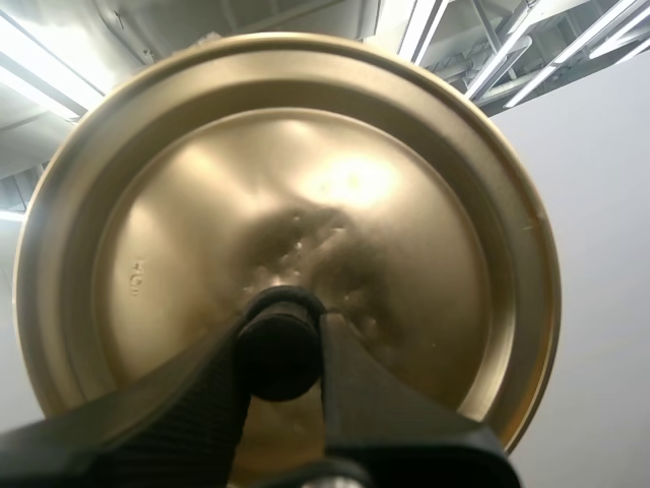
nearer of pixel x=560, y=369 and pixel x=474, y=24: pixel x=560, y=369
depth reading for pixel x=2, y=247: 2.9 m
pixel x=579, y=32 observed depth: 4.7 m
